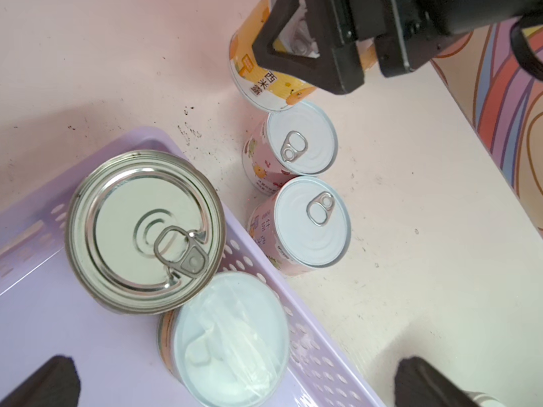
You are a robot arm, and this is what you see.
How far must you still advance to be level with the pale-lidded can at column 230, row 340 (centimetres)? 7.9
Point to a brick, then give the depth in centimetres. no brick in view
